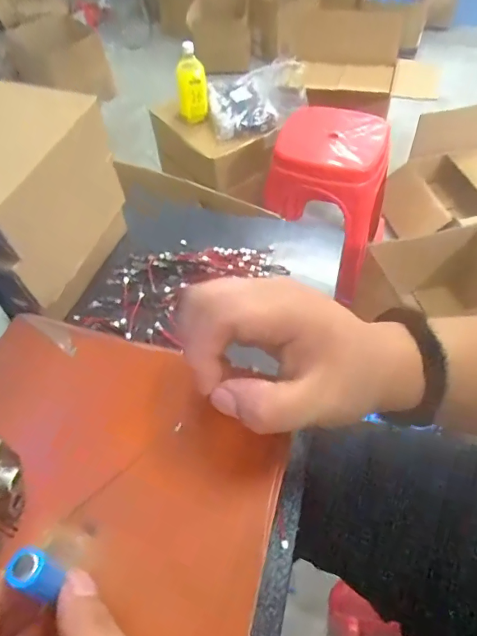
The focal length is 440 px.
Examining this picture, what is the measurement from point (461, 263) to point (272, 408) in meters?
1.103

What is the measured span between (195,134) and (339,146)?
1.374 ft

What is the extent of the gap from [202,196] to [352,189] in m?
0.357

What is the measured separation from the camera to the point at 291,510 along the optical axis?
0.331 metres

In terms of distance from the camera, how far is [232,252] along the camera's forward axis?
48.6 cm

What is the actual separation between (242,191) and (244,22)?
115.8 centimetres

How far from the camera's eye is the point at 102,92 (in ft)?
6.609

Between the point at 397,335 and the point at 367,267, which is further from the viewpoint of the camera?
the point at 367,267

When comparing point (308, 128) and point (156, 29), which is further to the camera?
point (156, 29)

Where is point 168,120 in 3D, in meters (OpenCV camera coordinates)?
(-0.197, -0.559, 1.234)

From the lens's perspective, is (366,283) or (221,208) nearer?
(221,208)

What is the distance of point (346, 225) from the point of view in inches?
43.80

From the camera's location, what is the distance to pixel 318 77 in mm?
1336

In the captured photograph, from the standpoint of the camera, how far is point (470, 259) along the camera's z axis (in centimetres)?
111.0

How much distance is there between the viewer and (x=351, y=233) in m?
1.114

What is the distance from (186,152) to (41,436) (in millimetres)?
1130

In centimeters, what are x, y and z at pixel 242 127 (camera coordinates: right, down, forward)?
(1.0, -51.7, 118.5)

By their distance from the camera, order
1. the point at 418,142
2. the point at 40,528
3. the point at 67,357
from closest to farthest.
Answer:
the point at 40,528
the point at 67,357
the point at 418,142

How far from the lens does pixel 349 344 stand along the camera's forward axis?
212 millimetres

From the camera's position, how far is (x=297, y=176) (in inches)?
41.37

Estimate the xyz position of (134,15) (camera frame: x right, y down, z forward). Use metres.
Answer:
(-0.540, -1.578, 2.277)

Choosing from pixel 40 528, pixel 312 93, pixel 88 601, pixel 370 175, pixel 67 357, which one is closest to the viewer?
pixel 88 601

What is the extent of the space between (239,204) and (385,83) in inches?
29.15
